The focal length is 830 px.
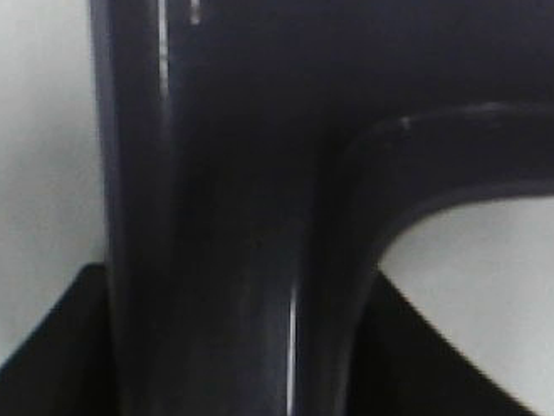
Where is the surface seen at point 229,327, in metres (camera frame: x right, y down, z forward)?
(-0.007, 0.018, 0.128)

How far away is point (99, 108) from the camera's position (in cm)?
11.6

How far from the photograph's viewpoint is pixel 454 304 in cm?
13.9

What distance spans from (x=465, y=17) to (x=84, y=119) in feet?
0.18

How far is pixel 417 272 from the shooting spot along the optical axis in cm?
13.5

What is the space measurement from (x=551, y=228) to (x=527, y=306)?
15 mm

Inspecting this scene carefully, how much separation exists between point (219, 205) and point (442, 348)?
4.0cm

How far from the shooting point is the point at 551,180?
0.13 m

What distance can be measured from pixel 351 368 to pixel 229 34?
0.05m

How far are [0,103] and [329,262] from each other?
0.05m

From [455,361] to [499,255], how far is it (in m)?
0.04

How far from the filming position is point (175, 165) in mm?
119

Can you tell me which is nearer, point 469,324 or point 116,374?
point 116,374

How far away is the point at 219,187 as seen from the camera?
0.12m

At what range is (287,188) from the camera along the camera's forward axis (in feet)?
0.40

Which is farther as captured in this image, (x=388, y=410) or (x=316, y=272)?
(x=316, y=272)

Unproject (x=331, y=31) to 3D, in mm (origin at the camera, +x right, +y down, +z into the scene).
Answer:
(8, -24, 113)

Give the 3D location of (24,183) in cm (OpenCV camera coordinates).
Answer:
(-3.8, -0.4, 12.2)

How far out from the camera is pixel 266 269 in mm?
126

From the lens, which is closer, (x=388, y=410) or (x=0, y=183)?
(x=388, y=410)

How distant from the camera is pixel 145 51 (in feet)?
0.37
